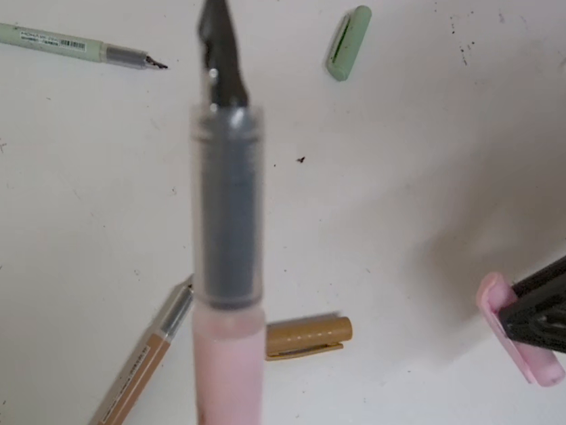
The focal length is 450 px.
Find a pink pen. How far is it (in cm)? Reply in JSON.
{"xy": [229, 328], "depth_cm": 7.2}
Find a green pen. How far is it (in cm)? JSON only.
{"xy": [39, 40], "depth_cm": 28.9}
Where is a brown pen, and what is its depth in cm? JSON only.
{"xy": [143, 362], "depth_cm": 24.2}
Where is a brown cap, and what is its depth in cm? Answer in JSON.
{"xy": [301, 337], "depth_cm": 25.2}
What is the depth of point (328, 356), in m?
0.259
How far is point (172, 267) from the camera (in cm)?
26.4
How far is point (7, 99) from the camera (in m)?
0.284
